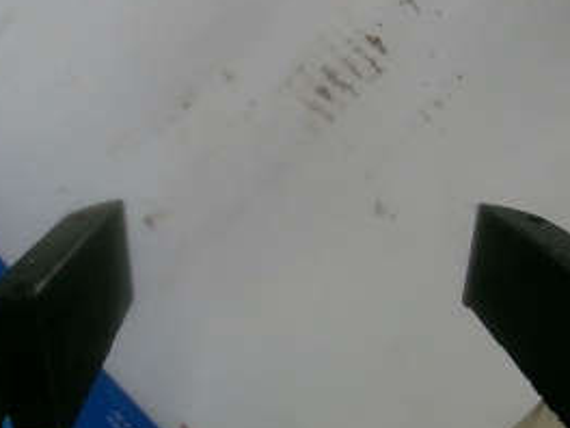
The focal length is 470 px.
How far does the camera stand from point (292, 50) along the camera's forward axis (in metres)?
0.293

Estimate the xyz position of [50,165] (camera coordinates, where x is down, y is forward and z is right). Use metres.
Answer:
(-0.030, 0.283, -0.147)

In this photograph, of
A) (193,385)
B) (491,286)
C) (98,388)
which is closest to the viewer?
(491,286)

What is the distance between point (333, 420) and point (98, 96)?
0.827 feet

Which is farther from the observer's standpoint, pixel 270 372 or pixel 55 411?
pixel 270 372

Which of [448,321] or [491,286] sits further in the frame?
[448,321]

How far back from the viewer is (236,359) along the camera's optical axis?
0.963 feet

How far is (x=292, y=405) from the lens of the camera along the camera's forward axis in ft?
0.973

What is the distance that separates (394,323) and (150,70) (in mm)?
220

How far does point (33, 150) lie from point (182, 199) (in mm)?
98

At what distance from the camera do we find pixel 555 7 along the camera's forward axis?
306 mm

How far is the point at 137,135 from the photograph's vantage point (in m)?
0.287

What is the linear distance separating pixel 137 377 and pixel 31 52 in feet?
0.701

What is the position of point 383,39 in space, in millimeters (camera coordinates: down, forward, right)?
(-109, 297, 61)

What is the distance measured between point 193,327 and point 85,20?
0.667 feet

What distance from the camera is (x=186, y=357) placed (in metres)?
0.291

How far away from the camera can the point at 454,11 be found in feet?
0.986

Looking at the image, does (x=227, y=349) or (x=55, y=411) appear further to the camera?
(x=227, y=349)

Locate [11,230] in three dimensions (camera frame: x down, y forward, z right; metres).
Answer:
(0.010, 0.282, -0.171)

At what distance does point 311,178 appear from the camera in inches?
11.62

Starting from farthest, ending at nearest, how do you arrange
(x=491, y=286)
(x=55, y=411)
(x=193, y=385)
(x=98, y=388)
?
1. (x=193, y=385)
2. (x=98, y=388)
3. (x=491, y=286)
4. (x=55, y=411)

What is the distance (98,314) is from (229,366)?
8.75 inches

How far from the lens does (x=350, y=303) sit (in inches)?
11.75
